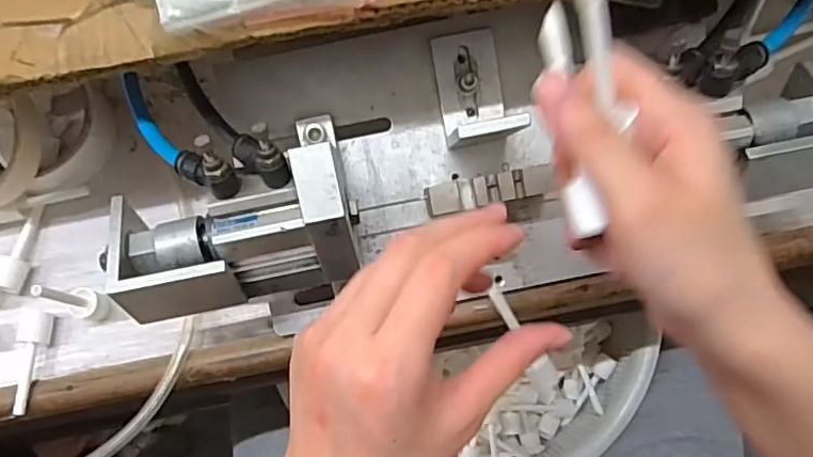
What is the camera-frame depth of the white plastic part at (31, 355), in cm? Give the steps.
Edges: (40, 309), (17, 418)
Actual span parallel to the image plane ≈ 7.0 cm
Span in pixels = sqrt((40 - 17)^2 + (418 - 309)^2) = 111 px
Focal length ≈ 600 px
Distance = focal length * actual span / span in pixels = 600 * 7.0 / 111 = 37.8 cm
